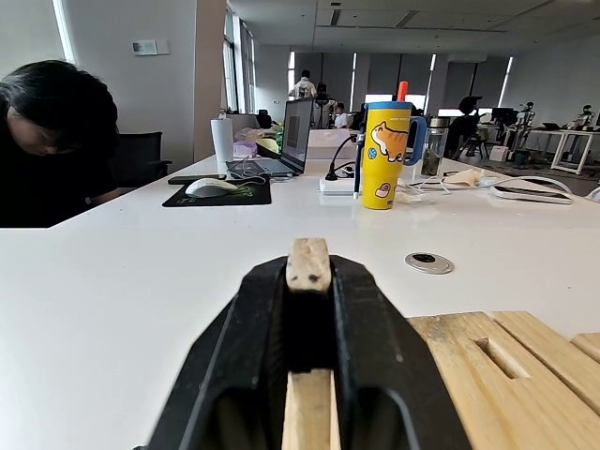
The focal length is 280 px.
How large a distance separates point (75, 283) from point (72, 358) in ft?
0.403

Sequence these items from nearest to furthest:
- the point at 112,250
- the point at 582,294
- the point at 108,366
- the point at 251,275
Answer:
the point at 251,275
the point at 108,366
the point at 582,294
the point at 112,250

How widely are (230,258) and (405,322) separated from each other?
30.9 cm

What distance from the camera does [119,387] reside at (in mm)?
184

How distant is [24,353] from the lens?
0.684 ft

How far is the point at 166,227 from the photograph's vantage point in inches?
17.41

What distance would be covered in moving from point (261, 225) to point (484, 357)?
34.8cm

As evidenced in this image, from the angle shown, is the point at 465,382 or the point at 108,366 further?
the point at 108,366

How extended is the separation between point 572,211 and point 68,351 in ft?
2.425

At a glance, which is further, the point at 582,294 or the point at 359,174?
the point at 359,174

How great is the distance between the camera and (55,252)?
361 mm

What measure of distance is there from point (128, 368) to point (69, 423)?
0.042m

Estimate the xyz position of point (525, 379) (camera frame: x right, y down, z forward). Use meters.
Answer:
(0.122, 0.074, 0.158)

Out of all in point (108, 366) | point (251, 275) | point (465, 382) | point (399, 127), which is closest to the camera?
point (251, 275)

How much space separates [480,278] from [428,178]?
50.9 centimetres

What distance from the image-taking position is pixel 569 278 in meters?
0.306

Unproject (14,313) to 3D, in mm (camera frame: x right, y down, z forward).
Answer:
(-261, 60, 251)

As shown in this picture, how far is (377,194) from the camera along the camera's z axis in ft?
1.760

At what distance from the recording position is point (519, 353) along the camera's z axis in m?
0.174

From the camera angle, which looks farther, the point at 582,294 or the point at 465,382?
the point at 582,294

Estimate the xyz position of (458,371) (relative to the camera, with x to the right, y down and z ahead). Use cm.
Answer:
(8.7, 7.2, 16.3)

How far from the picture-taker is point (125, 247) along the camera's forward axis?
37.6cm

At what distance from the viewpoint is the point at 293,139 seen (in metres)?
0.958
